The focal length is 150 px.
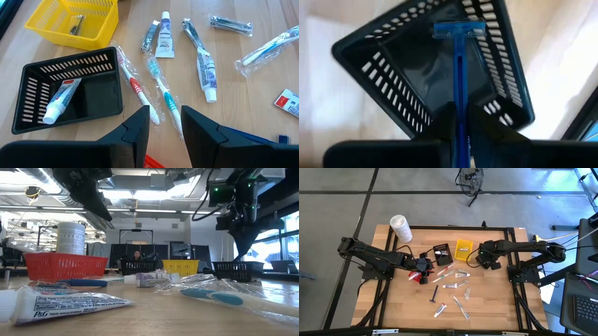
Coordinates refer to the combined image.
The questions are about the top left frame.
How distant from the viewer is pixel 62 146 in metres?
0.035

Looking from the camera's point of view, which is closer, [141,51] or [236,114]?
[236,114]

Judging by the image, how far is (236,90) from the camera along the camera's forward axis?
0.257 metres

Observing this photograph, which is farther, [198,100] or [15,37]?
[15,37]

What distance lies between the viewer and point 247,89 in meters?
0.257

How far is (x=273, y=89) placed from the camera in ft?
0.830

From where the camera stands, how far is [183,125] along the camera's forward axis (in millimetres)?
98

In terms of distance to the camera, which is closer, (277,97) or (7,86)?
(277,97)

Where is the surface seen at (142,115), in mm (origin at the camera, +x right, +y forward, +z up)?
(-5, 85, -17)

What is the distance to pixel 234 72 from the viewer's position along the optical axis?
0.885ft

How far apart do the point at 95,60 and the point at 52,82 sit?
10.0 centimetres

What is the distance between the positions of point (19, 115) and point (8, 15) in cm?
29.7

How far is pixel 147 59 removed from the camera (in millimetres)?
294

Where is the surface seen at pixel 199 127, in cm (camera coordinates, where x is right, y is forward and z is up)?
(2.4, 7.4, -2.1)

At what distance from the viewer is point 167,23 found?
0.986ft

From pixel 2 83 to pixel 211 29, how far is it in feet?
1.428

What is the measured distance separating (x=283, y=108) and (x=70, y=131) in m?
0.347

